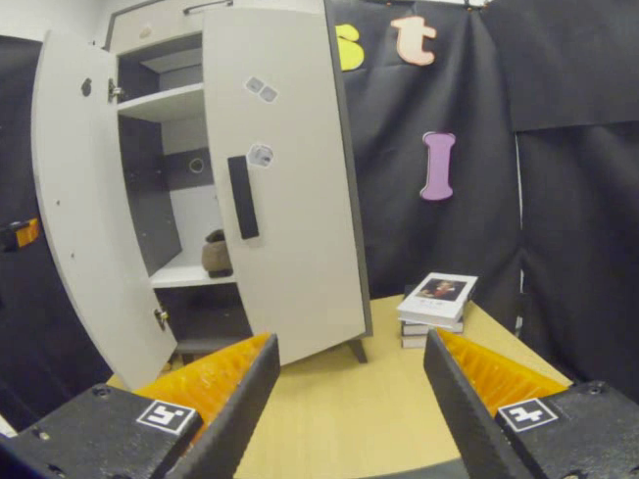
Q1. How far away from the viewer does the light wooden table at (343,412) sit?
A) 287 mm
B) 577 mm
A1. B)

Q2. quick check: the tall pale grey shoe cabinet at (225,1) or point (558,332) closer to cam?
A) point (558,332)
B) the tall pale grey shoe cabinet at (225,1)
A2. B)

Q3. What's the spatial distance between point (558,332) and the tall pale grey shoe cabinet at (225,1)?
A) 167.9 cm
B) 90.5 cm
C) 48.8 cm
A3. A)

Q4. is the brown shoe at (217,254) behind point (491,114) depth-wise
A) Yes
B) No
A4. B)

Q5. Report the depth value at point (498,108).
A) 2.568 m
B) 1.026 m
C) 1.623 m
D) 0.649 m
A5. B)

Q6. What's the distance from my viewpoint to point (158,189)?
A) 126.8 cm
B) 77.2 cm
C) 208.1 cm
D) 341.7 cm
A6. B)

